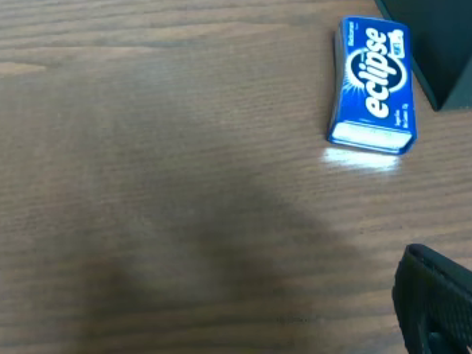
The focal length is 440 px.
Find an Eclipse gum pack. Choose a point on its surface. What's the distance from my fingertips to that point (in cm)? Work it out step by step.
Where the fingertips would meet: at (186, 267), depth ≈ 9.5 cm
Eclipse gum pack: at (374, 84), depth ≈ 22.2 cm
Forward = object depth − fingertip depth = 22.2 − 9.5 = 12.7 cm
Right of the fingertips ≈ 9.4 cm
Down from the fingertips ≈ -4.8 cm
Straight-line distance = √(forward² + right² + down²) = √(12.7² + 9.4² + (-4.8)²) = 16.5 cm
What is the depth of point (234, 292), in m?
0.188
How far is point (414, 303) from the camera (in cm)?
8.8
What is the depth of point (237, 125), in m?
0.241
